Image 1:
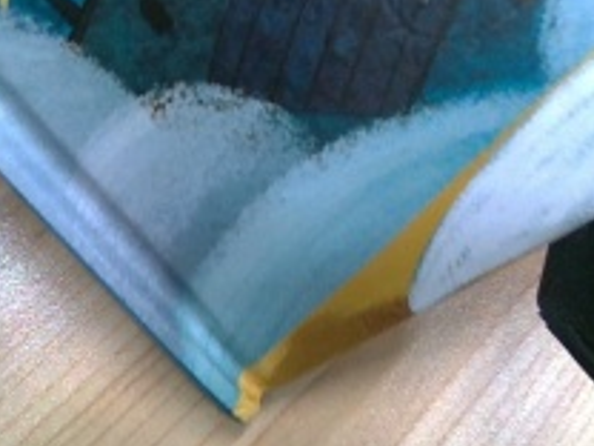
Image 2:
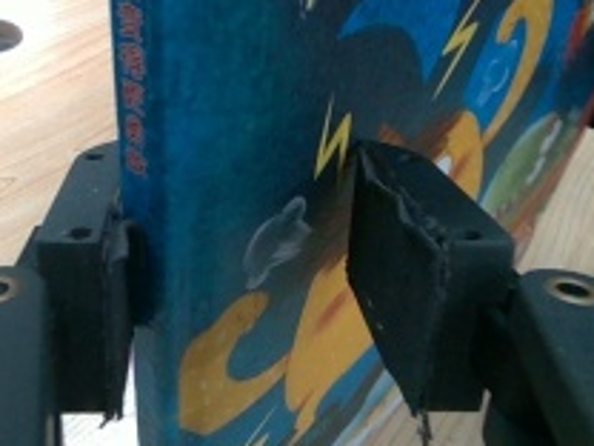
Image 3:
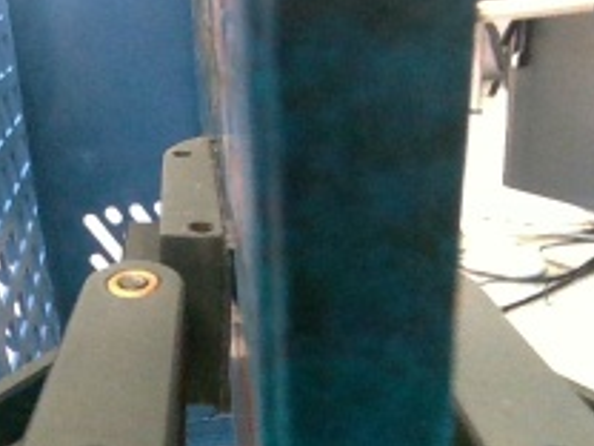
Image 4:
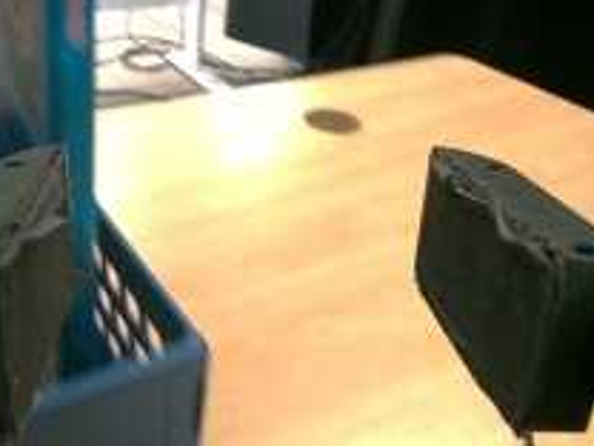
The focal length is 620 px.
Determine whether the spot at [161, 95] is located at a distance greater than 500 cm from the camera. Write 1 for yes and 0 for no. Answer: 0
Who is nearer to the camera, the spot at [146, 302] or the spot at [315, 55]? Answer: the spot at [146, 302]
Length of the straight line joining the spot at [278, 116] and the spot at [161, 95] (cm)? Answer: about 155.7 cm
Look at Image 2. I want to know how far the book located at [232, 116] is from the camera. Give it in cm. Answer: about 7.6 cm
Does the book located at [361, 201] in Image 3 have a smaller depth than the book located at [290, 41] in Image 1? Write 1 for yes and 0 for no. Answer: 1
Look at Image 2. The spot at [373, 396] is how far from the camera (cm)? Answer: about 21.1 cm
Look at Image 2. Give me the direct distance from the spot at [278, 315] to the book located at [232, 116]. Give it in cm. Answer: about 4.7 cm
